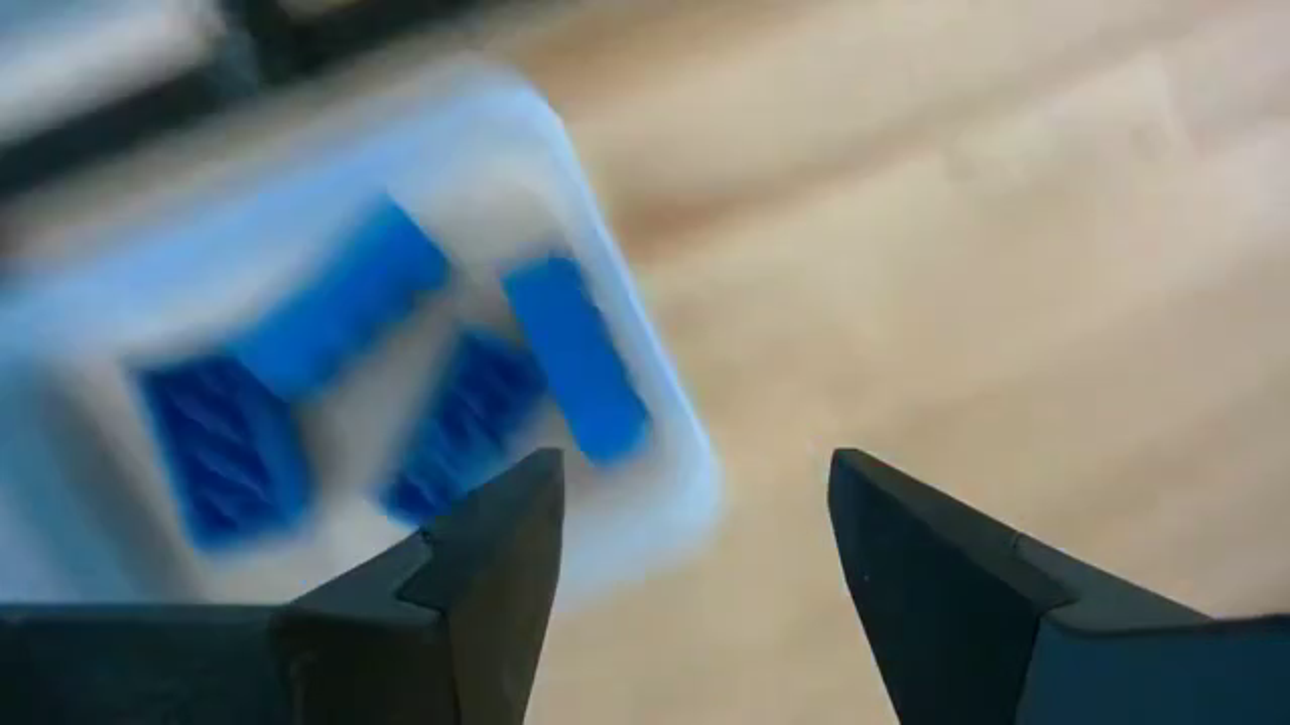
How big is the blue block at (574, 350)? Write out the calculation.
Physical size ≈ 6.4 cm
Endpoints: (532, 262), (625, 456)
Size in pixels = √((625 - 532)² + (456 - 262)²) = 215 px
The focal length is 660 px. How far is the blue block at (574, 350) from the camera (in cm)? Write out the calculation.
Distance from the camera = focal length × physical size / size in pixels = 660 × 6.4 / 215 = 19.6 cm
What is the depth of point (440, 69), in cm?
21.6
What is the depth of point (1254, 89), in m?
0.243
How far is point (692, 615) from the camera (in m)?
0.237
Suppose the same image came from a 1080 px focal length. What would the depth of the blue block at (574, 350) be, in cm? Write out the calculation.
Distance from the camera = focal length × physical size / size in pixels = 1080 × 6.4 / 215 = 32.1 cm
